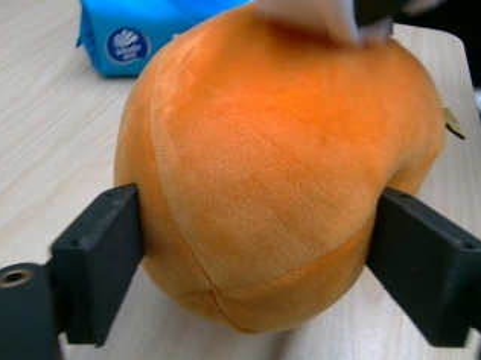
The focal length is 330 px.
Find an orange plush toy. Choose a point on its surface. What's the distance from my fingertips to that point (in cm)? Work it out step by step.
Where the fingertips would meet: pixel (250, 204), depth ≈ 11.4 cm
Orange plush toy: pixel (282, 122), depth ≈ 7.5 cm
Ahead = object depth - fingertip depth = 7.5 - 11.4 = -3.9 cm
Right of the fingertips ≈ 0.4 cm
Down from the fingertips ≈ -2.1 cm
Distance = sqrt(ahead^2 + right^2 + down^2) = sqrt((-3.9)^2 + 0.4^2 + (-2.1)^2) = 4.4 cm
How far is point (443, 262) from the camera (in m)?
0.07
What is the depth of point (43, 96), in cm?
27.2
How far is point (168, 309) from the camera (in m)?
0.16
